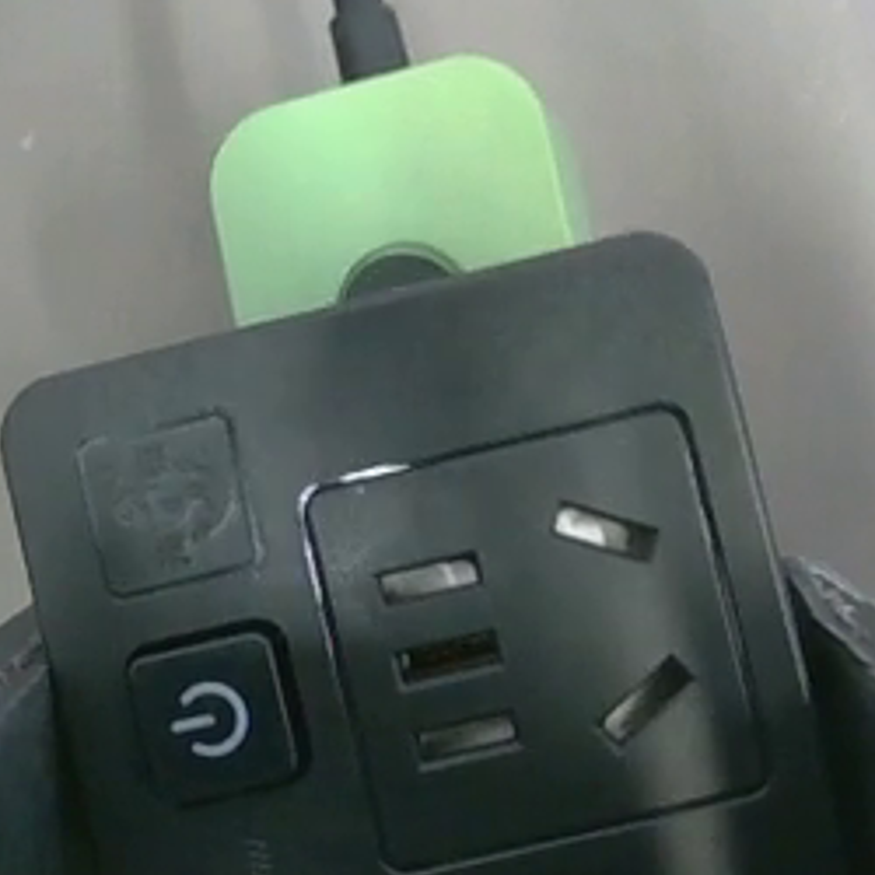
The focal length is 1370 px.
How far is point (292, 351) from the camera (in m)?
0.109
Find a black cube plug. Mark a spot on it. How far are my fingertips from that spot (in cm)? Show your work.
Where the fingertips would meet: at (460, 595), depth ~ 14.9 cm
Black cube plug: at (446, 750), depth ~ 10.6 cm
Forward = object depth - fingertip depth = 10.6 - 14.9 = -4.3 cm
Right of the fingertips ~ -0.1 cm
Down from the fingertips ~ 0.6 cm
Total distance = sqrt(forward**2 + right**2 + down**2) = sqrt((-4.3)**2 + (-0.1)**2 + 0.6**2) = 4.3 cm
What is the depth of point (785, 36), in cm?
29.5
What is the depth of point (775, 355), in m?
0.274
